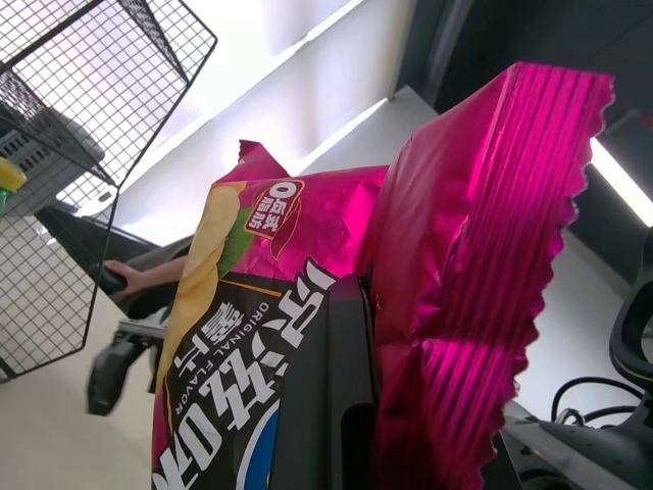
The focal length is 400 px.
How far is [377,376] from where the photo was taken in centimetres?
7.0

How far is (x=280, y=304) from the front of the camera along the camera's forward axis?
12.3 cm

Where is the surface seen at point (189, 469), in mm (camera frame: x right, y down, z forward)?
(-39, 64, 116)

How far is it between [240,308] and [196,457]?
4.5 centimetres

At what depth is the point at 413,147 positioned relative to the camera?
3.56 inches

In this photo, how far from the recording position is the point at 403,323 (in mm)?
68

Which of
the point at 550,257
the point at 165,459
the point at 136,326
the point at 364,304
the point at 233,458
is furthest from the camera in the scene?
the point at 136,326

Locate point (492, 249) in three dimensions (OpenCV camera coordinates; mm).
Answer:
(27, 0, 64)

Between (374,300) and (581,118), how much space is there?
47 millimetres

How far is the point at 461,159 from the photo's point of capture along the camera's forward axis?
6.9 cm

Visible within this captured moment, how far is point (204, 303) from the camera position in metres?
0.15

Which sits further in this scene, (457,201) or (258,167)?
(258,167)

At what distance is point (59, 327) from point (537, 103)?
0.59m

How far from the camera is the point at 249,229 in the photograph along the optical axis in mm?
152

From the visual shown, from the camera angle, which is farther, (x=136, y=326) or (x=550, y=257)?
(x=136, y=326)

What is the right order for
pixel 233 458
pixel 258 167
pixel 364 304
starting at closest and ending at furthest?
pixel 364 304, pixel 233 458, pixel 258 167

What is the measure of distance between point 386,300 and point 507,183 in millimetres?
29

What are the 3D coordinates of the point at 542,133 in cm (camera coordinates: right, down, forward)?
(3.5, -1.9, 6.3)

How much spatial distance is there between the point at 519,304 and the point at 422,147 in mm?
40

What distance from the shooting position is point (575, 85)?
0.205 feet

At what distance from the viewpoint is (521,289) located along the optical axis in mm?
62

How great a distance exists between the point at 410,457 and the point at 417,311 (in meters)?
0.03

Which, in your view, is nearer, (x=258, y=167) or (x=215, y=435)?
(x=215, y=435)
